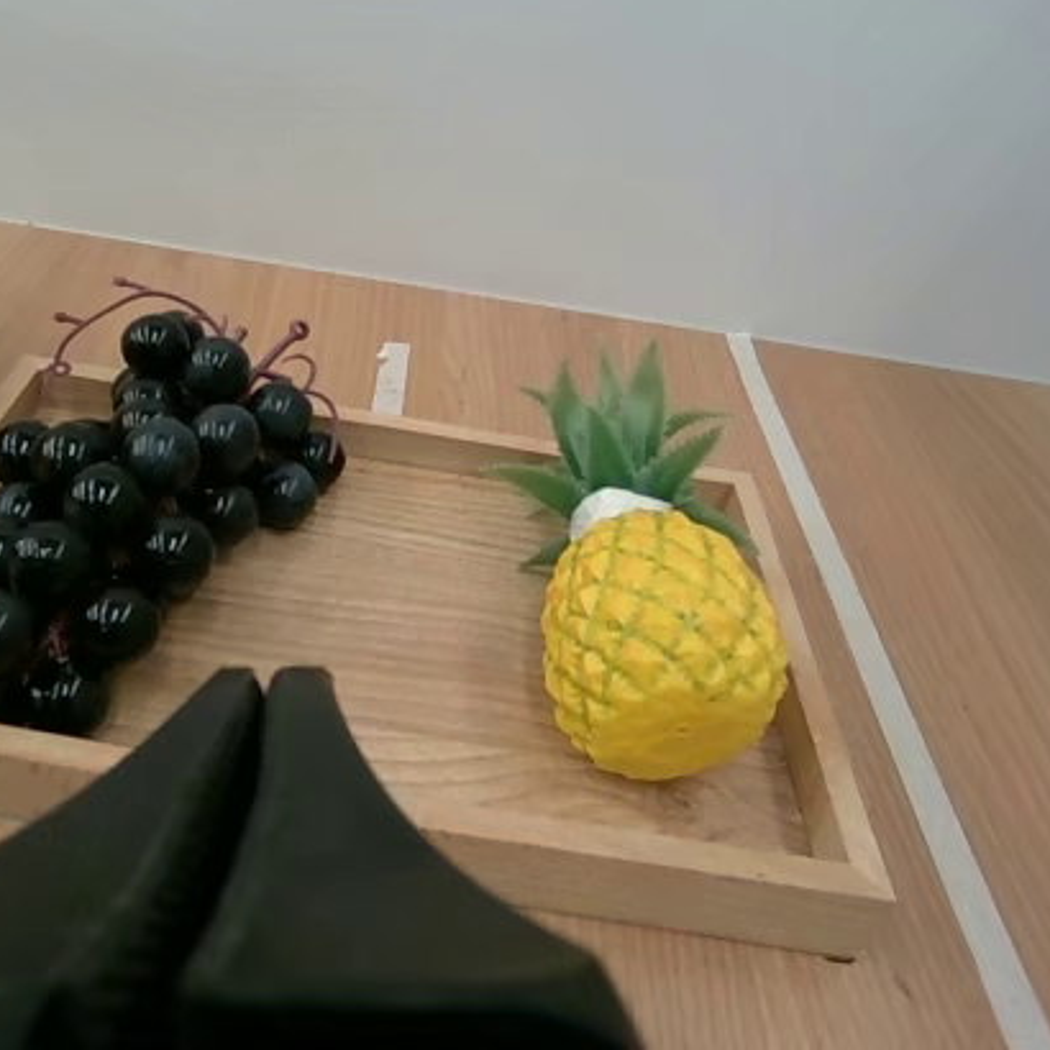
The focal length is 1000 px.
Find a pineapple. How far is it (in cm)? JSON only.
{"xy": [664, 667], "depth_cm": 22.5}
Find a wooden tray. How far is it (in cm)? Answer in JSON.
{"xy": [403, 590], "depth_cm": 30.4}
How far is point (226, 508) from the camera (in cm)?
28.8
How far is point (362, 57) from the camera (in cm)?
42.7
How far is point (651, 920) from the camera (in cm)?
23.3
